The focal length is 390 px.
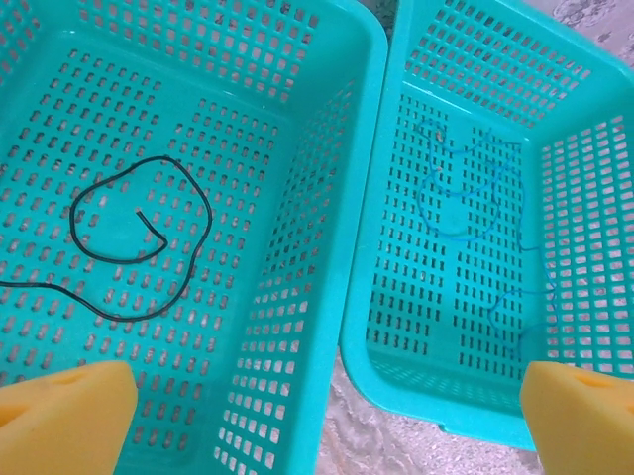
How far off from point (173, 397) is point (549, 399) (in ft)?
0.743

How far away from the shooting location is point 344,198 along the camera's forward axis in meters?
0.214

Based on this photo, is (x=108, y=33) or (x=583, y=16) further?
(x=583, y=16)

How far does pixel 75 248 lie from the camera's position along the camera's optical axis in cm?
25.2

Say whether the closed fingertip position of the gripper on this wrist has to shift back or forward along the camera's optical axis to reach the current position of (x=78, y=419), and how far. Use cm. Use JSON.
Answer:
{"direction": "back", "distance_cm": 1.8}

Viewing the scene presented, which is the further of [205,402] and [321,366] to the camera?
[205,402]

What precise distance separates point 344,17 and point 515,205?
0.261 meters

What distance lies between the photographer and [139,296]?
0.842ft

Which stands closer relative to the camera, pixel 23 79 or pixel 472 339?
pixel 23 79

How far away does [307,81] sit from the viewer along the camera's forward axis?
30.9 centimetres

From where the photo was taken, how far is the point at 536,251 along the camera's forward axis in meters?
0.387

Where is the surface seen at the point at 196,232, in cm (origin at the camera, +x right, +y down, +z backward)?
(-9.1, -0.4, -28.2)

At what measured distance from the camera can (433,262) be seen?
351 millimetres

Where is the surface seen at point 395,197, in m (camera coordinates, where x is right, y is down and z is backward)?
(0.067, -0.037, -0.355)

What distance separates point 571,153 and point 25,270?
478 millimetres

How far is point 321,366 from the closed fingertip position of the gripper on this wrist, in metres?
0.092

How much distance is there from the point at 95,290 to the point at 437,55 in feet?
1.169

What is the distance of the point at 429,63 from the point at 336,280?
0.938ft

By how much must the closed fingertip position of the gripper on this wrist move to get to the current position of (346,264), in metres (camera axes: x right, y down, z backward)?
(0.011, -0.021, -0.109)

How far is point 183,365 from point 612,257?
1.156 feet

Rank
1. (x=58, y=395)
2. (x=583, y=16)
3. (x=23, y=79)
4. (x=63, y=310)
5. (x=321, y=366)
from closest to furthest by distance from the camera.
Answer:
(x=58, y=395)
(x=321, y=366)
(x=63, y=310)
(x=23, y=79)
(x=583, y=16)

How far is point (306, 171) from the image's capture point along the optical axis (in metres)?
0.279

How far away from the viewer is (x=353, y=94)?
0.839ft

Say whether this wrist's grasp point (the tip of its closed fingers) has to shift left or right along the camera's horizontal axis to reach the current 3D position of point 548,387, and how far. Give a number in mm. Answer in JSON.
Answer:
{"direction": "right", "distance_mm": 48}

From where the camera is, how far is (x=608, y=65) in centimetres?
36.2

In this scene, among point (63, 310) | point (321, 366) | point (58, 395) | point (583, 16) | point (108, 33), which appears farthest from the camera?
point (583, 16)

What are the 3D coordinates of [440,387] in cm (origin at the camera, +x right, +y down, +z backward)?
(7.4, 9.3, -24.0)
